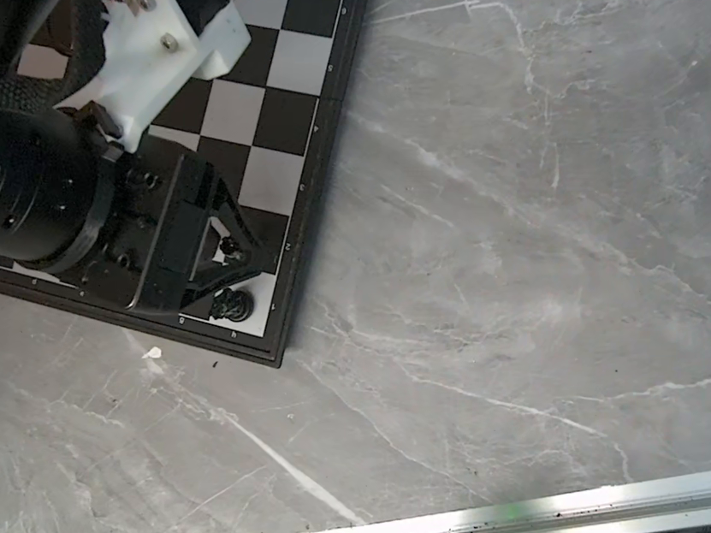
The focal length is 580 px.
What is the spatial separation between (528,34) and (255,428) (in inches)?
11.48

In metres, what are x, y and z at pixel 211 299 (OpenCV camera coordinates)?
(-0.087, 0.020, 0.367)

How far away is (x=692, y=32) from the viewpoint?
343mm

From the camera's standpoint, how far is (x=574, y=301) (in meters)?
0.33

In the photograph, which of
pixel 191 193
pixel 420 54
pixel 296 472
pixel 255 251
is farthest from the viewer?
pixel 420 54

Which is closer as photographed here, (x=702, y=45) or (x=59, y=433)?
(x=702, y=45)

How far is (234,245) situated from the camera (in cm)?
34.1

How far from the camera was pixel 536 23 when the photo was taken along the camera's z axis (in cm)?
36.7

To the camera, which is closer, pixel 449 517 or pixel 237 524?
pixel 449 517

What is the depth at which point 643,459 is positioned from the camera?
311mm

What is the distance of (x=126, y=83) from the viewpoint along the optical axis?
259 mm

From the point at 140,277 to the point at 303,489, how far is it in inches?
7.04

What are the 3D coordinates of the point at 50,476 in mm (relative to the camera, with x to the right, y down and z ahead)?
(-201, 133, 397)

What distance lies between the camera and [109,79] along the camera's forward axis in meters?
0.26

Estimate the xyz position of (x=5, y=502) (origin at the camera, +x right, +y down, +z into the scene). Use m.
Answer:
(-0.232, 0.150, 0.402)

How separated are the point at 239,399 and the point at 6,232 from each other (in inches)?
7.39

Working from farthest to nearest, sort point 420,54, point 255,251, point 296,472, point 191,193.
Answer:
point 420,54, point 296,472, point 255,251, point 191,193

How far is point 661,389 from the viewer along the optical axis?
0.32 meters

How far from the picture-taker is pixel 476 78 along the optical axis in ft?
1.22

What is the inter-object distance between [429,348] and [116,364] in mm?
209

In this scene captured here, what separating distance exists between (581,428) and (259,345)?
7.78 inches

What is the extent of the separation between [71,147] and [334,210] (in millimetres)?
173
